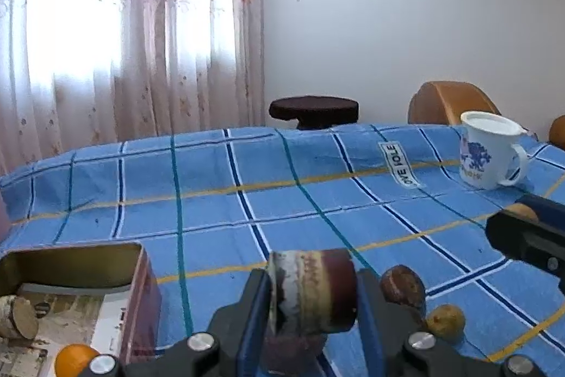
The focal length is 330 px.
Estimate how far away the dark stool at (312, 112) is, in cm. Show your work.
True span ≈ 58.8 cm
Endpoints: (268, 112), (358, 112)
Span in the image = 358 − 268 = 90 px
Depth = focal length × true span / span in the image = 330 × 58.8 / 90 = 215.6 cm
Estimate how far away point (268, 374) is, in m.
0.180
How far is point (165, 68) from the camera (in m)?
1.412
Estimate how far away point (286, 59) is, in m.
2.492
